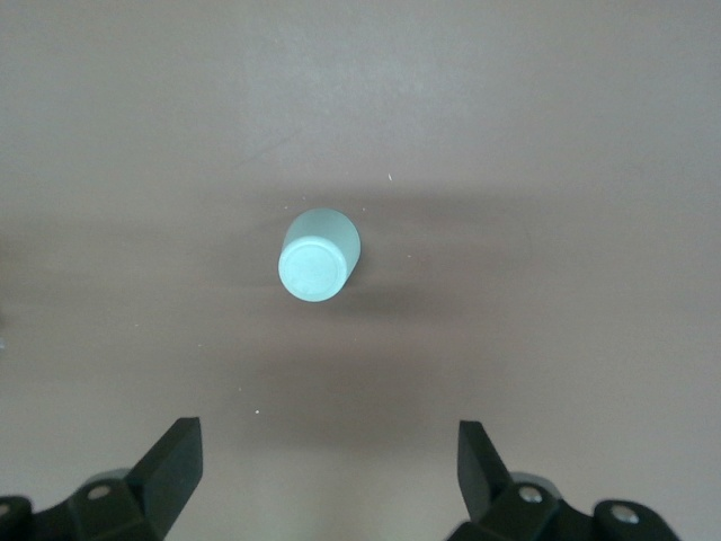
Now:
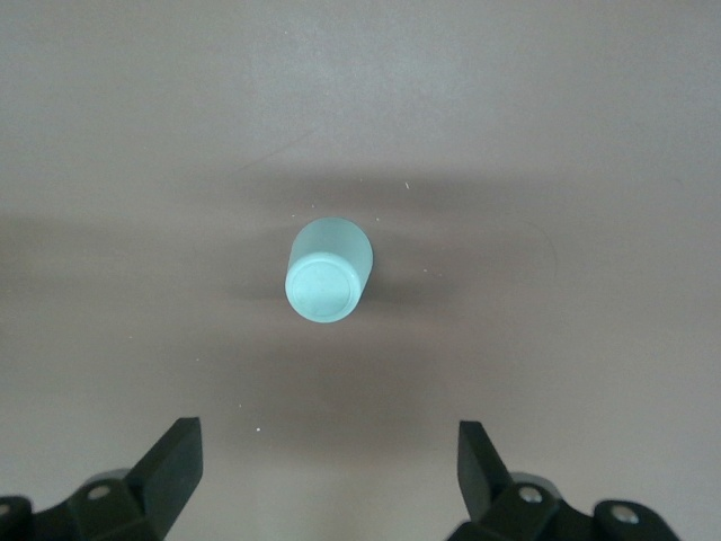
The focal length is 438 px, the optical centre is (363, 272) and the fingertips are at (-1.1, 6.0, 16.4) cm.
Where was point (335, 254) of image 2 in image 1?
[324, 238]
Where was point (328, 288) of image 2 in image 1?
[317, 269]
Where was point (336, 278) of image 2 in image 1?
[325, 260]
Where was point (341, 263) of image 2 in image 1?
[330, 246]
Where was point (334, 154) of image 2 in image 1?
[322, 150]
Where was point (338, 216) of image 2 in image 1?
[328, 207]
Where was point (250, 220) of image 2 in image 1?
[246, 212]
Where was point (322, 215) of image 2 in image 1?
[313, 207]
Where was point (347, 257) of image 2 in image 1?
[336, 242]
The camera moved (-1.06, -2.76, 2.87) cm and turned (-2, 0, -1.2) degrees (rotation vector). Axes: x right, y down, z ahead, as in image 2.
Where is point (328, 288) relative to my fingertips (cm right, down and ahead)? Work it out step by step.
Same point in image 1: (317, 269)
Lens distortion: small
Corrected for the turn = (317, 269) rotated by (2, 0, 1.2) degrees = (317, 253)
Shift in y = 253 − 288 = -35 px
Pixels from centre = 253 − 272 = -19 px
Depth = (focal length × move down − pixels from centre × move ahead) ÷ shift = (438 × (-2.76) − (-19) × 2.87) ÷ (-35) = (-1208.88 − (-54.53)) ÷ (-35) = -1154.35 ÷ (-35) = 33.0 cm
Right of the camera = (x − centre x) × depth ÷ focal length = (328 − 363) × 33.0 ÷ 438 = -2.6 cm
Down from the camera = (y − centre y) × depth ÷ focal length = (288 − 272) × 33.0 ÷ 438 = 1.2 cm
From the fingertips = (right, down, depth) − fingertips = (-2.6, 1.2, 33.0) − (-1.1, 6.0, 16.4) = (-1.5, -4.8, 16.6) cm
Between the fingers? no
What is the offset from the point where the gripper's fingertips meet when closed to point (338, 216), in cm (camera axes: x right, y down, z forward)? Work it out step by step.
Same point in image 1: (328, 207)
Lens distortion: small
Corrected for the turn = (328, 207) rotated by (2, 0, 1.2) degrees = (329, 191)
Shift in y = 191 − 216 = -25 px
Pixels from centre = 191 − 272 = -81 px
Depth = (focal length × move down − pixels from centre × move ahead) ÷ shift = (438 × (-2.76) − (-81) × 2.87) ÷ (-25) = (-1208.88 − (-232.47)) ÷ (-25) = -976.41 ÷ (-25) = 39.1 cm
Right of the camera = (x − centre x) × depth ÷ focal length = (338 − 363) × 39.1 ÷ 438 = -2.2 cm
Down from the camera = (y − centre y) × depth ÷ focal length = (216 − 272) × 39.1 ÷ 438 = -5.0 cm
From the fingertips = (right, down, depth) − fingertips = (-2.2, -5.0, 39.1) − (-1.1, 6.0, 16.4) = (-1.1, -11.0, 22.7) cm
Between the fingers? no
